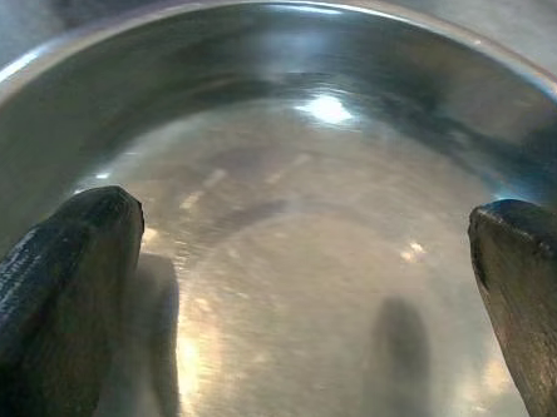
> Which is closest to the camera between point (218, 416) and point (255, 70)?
point (218, 416)
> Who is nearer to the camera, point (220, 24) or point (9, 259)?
point (9, 259)
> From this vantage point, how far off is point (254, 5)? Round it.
12 centimetres
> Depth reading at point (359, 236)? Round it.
13 centimetres
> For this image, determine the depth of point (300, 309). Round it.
12 centimetres
